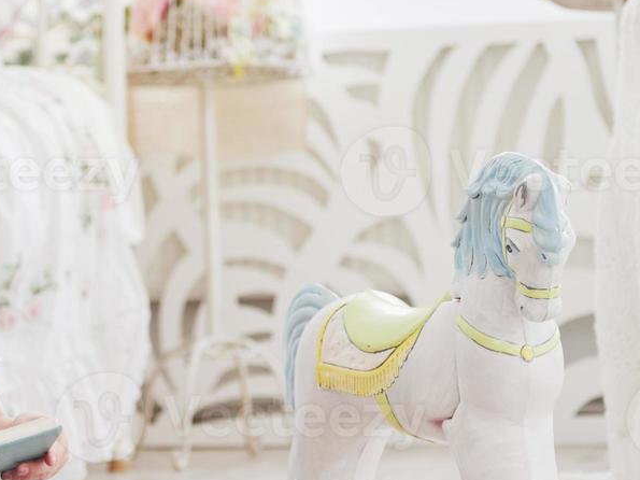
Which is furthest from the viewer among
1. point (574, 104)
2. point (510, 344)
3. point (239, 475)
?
point (574, 104)

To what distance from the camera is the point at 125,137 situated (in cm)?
273

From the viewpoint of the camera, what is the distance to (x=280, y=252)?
9.80 feet

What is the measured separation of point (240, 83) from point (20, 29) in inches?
19.0

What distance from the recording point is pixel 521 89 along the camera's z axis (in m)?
2.93

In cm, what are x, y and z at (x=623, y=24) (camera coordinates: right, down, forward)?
(37, -27, 192)

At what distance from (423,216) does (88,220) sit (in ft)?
2.43

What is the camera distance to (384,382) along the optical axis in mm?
1362

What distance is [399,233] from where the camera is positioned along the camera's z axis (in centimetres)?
295

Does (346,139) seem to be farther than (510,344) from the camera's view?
Yes

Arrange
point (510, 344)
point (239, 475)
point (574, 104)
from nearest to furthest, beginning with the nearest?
point (510, 344) < point (239, 475) < point (574, 104)

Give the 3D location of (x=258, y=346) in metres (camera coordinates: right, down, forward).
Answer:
(-0.11, 0.19, 2.76)

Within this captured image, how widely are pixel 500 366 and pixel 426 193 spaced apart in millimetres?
1693

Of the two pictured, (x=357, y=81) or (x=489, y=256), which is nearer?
(x=489, y=256)

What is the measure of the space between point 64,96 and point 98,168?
13cm

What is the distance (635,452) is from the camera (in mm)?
1820

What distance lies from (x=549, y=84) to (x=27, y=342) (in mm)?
1187

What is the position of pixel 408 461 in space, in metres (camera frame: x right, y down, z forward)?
(0.14, 0.36, 2.54)

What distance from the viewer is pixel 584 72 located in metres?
2.91

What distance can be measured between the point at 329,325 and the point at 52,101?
1.10m

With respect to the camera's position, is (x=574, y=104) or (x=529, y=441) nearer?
(x=529, y=441)

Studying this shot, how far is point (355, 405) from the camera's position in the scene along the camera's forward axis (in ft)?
4.65

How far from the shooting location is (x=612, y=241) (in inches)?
75.2
